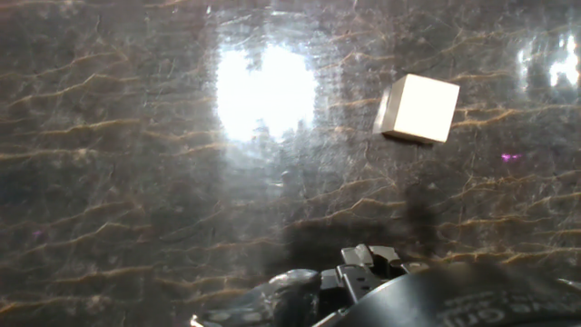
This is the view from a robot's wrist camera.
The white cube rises 2.0 inches from the table.
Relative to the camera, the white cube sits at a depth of 14.5 inches.
